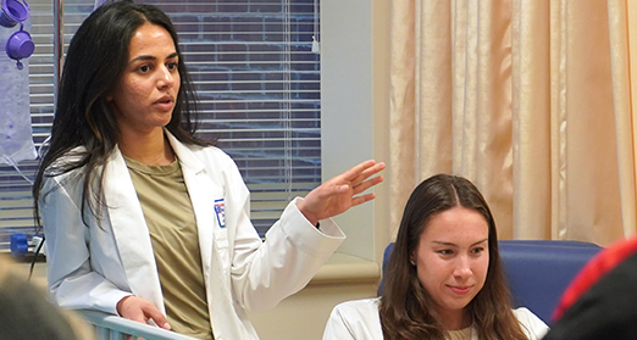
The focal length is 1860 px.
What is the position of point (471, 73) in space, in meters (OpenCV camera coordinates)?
(0.44, -0.28, 5.37)

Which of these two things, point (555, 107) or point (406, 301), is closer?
point (406, 301)

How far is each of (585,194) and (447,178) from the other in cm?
58

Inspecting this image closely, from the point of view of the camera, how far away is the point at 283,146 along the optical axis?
6.87 meters

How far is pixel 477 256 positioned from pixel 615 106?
660mm

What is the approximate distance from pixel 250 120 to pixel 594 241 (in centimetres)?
220

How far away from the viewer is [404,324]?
13.6 feet

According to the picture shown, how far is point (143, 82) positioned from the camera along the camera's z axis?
3.99m

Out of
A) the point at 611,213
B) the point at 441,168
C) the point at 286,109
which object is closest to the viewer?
the point at 611,213

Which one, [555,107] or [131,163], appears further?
[555,107]

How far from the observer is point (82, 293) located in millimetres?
3749

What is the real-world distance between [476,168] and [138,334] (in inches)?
98.9

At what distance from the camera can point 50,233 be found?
12.8 feet

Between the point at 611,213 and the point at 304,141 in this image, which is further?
the point at 304,141

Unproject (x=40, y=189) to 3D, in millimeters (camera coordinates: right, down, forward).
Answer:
(-584, 41, 3929)

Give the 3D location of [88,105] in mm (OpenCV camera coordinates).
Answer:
(-488, -137, 3959)

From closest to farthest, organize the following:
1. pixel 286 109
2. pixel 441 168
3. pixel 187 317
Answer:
1. pixel 187 317
2. pixel 441 168
3. pixel 286 109

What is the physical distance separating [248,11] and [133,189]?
2.94 metres

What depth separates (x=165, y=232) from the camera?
3.91m

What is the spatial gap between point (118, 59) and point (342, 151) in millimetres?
2567

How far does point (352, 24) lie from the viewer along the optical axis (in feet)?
20.6

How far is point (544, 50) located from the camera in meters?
5.08

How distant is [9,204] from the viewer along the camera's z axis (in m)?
6.51
